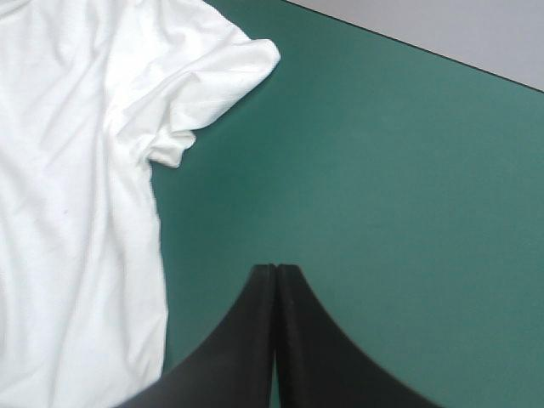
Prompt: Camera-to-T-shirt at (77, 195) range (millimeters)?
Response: about 361 mm

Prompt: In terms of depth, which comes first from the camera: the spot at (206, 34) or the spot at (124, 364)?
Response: the spot at (124, 364)

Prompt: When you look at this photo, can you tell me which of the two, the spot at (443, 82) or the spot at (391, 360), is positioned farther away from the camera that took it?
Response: the spot at (443, 82)

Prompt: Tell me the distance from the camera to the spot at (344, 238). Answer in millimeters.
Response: about 339 mm

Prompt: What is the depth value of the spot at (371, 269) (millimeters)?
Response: about 329 mm

